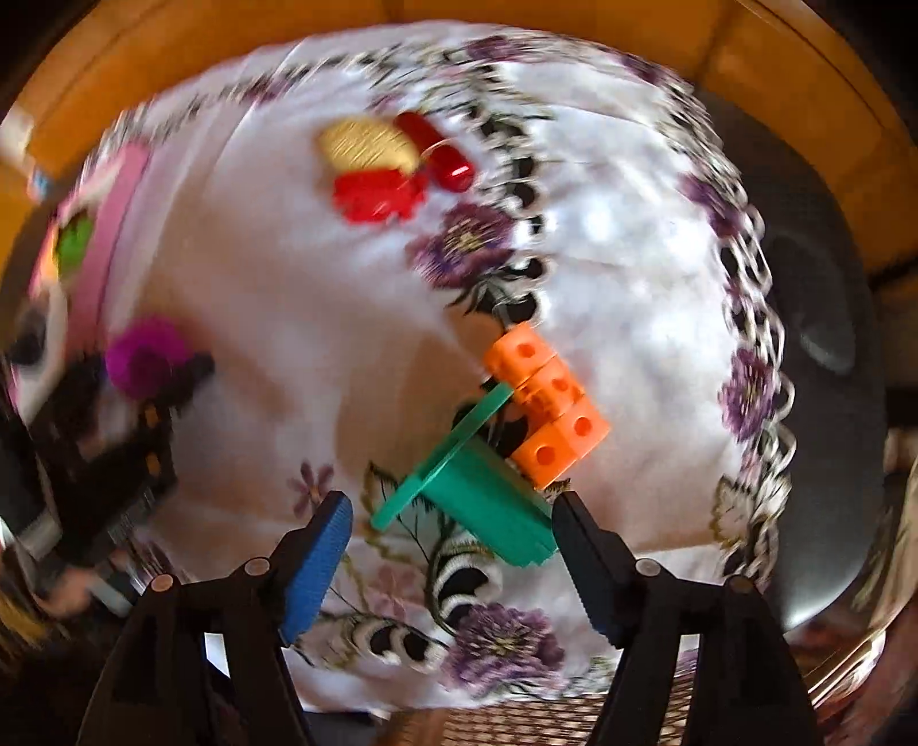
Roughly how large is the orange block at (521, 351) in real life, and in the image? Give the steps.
Physical size ≈ 2.5 cm
Edges: (494, 376), (538, 337)
Size in the image = √((538 − 494)² + (376 − 337)²) = 59 px
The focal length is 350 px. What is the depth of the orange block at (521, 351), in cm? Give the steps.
Depth = focal length × physical size / size in the image = 350 × 2.5 / 59 = 14.8 cm
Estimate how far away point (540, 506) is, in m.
0.125
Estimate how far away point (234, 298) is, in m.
0.171
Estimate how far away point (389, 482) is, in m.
0.155
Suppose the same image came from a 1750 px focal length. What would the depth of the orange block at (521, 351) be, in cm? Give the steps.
Depth = focal length × physical size / size in the image = 1750 × 2.5 / 59 = 74.2 cm
